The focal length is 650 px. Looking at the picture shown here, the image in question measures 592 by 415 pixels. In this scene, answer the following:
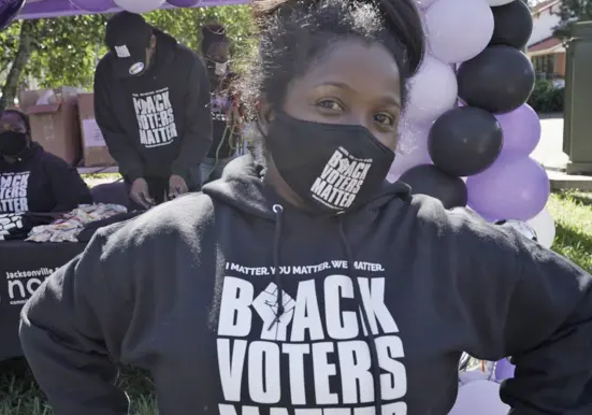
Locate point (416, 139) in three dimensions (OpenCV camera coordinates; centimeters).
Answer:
(54, -31, 293)

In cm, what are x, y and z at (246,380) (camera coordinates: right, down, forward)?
(-8, 27, 103)

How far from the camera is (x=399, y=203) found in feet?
4.00

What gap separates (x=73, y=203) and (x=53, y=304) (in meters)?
2.98

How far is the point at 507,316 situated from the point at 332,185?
0.38 meters

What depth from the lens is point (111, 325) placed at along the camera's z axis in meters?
1.13

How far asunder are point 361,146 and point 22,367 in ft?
10.3

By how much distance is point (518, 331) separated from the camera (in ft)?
3.74

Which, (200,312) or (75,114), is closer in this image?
(200,312)

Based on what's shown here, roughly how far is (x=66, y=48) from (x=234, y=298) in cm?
834

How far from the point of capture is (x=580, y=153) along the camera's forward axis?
28.6ft

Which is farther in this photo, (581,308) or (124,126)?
(124,126)

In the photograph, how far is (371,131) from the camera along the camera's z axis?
44.9 inches

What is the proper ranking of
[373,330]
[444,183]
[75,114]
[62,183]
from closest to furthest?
[373,330] → [444,183] → [62,183] → [75,114]

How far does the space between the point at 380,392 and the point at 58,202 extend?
3362 mm

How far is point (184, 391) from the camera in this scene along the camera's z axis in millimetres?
1062

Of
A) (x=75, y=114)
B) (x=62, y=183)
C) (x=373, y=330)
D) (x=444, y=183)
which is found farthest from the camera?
(x=75, y=114)

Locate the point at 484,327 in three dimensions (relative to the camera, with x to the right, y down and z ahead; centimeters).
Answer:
(32, 20, 111)

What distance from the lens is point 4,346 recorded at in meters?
3.15

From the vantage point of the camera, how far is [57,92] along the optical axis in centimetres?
1027

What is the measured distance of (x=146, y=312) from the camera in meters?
1.10

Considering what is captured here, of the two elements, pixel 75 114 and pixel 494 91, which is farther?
pixel 75 114

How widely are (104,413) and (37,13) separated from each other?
5.85 meters
